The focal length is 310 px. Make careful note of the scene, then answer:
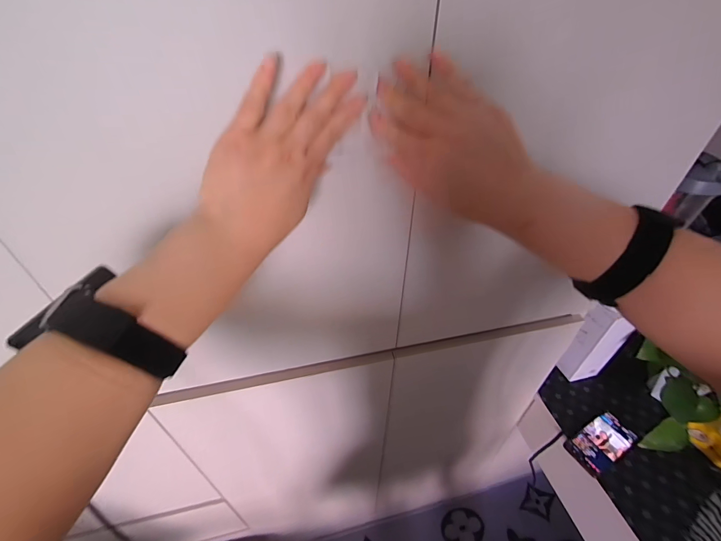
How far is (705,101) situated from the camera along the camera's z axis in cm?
40.9

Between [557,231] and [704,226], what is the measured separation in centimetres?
84.5

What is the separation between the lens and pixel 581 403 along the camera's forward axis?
0.811 m

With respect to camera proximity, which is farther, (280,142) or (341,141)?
(341,141)

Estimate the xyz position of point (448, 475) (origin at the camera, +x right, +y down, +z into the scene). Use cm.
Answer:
(33.2, 77.0, 118.3)

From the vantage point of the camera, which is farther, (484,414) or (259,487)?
(484,414)

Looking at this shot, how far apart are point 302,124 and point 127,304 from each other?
17.5 cm

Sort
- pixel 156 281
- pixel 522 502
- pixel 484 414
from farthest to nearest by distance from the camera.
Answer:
1. pixel 522 502
2. pixel 484 414
3. pixel 156 281

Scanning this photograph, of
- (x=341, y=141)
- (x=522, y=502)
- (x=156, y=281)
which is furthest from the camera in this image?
(x=522, y=502)

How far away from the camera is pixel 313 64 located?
248mm

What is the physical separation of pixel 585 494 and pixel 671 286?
74.5 cm

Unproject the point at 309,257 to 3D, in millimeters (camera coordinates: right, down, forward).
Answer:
(-70, -17, 425)

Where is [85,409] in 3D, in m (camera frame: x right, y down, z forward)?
(-0.138, 0.069, 0.158)

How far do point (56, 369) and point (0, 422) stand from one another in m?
0.028

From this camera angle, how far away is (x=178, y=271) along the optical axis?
0.665ft

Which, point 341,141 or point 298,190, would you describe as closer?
point 298,190

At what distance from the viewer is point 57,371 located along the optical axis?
0.157 metres

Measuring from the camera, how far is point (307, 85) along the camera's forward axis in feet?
0.823

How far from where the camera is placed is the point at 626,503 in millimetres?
630

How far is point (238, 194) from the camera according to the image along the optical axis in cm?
23.0

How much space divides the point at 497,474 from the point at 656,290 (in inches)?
44.28

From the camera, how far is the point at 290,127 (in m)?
0.246

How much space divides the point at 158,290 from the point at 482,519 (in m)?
1.668
